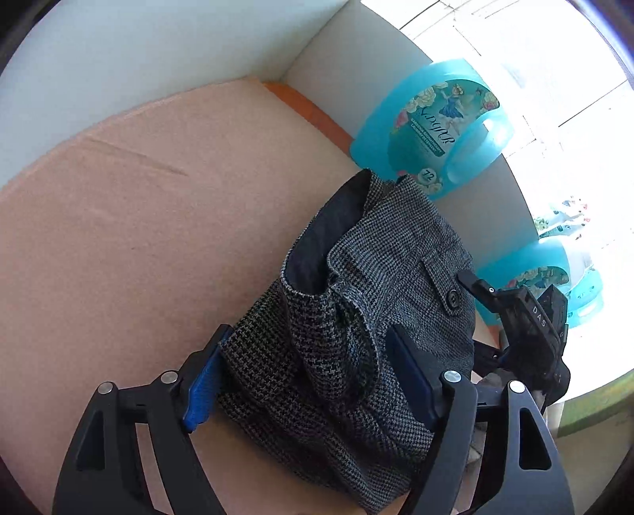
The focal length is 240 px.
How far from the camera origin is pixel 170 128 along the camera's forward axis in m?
0.143

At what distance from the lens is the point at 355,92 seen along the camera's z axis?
30.5cm

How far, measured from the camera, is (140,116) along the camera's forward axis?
128 mm

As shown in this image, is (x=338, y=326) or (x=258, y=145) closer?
(x=338, y=326)

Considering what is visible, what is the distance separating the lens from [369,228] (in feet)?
0.536

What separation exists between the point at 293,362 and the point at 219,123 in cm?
19.8

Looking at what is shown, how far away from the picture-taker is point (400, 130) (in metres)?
0.260

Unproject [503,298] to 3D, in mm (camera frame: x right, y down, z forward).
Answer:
(171, 31, 169)

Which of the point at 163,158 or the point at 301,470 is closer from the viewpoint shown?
the point at 301,470

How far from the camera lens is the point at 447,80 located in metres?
0.195

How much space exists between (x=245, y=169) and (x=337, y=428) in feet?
0.589

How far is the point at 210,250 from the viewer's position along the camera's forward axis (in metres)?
0.130

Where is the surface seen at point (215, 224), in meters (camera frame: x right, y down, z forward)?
(-0.058, -0.023, 0.138)

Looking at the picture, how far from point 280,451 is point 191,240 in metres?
0.122

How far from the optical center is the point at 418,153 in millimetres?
269

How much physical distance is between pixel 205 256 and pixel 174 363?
0.198ft

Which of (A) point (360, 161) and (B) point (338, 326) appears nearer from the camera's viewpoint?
(B) point (338, 326)

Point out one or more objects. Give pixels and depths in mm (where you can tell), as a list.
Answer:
- tan mat (139, 246): 103 mm
- houndstooth pants (369, 317)
